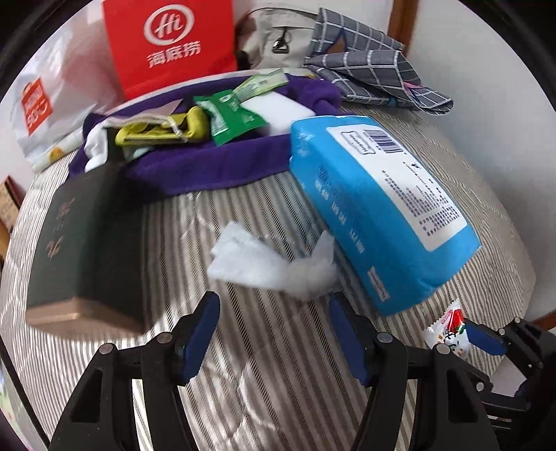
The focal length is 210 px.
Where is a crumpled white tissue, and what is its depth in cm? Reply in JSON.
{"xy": [271, 263], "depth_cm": 14.8}
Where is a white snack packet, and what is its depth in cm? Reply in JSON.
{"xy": [448, 329], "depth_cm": 11.2}
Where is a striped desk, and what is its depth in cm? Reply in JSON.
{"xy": [278, 347], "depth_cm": 12.5}
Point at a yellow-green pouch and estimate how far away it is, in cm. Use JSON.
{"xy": [166, 130], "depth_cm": 18.6}
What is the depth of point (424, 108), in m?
0.251
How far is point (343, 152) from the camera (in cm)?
13.0
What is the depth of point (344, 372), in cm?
11.7
